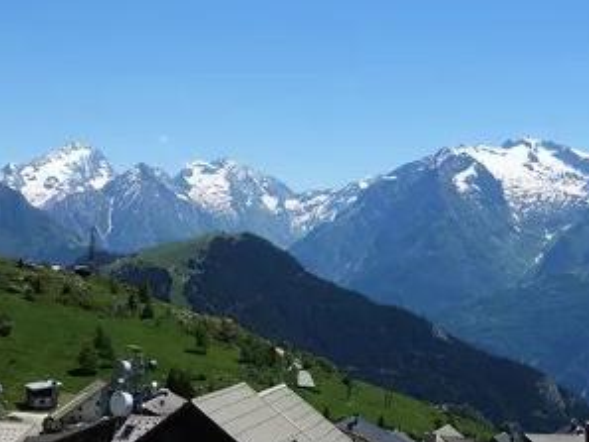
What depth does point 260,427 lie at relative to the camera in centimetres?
5431

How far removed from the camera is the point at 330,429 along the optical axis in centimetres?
6514

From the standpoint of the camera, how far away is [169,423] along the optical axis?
166 ft

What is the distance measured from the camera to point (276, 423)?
57300mm

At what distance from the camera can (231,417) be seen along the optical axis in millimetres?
52370

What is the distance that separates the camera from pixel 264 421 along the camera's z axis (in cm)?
5598

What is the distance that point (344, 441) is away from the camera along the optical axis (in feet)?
212
